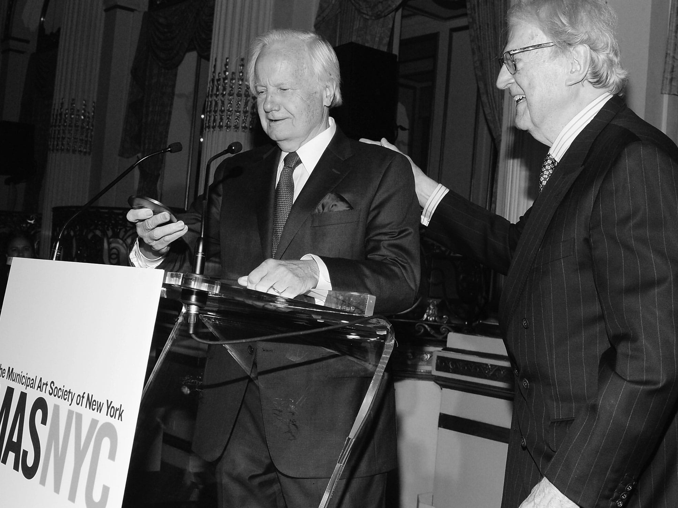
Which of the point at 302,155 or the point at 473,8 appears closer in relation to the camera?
the point at 302,155

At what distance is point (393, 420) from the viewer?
175 cm

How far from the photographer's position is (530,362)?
54.8 inches

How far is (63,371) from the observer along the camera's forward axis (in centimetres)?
133

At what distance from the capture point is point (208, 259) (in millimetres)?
1970

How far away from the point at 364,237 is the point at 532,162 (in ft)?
9.05

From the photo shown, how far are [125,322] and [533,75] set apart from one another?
904 millimetres

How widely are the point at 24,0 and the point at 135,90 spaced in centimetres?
335

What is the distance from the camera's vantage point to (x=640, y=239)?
121 centimetres

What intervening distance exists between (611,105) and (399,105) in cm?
835

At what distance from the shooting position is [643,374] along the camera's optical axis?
117cm

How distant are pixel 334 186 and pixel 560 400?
0.77 metres

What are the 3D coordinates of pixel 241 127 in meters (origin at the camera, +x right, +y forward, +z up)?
(-0.74, 5.93, 0.97)

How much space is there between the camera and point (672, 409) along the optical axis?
1256 millimetres

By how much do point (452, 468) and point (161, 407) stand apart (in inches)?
123

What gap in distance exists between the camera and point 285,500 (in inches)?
58.4

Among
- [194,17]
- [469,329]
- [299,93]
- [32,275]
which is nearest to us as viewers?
[32,275]

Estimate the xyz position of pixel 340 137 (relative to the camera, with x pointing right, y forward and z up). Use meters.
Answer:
(0.00, 1.97, 0.30)

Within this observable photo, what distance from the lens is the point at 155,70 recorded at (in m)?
9.49

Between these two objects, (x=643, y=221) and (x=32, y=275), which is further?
(x=32, y=275)

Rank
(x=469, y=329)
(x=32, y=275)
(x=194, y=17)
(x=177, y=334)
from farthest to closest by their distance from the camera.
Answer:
(x=194, y=17) > (x=469, y=329) > (x=32, y=275) > (x=177, y=334)

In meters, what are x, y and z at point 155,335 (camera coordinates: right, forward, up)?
(-0.27, 1.16, -0.12)

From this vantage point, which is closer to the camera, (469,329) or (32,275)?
(32,275)
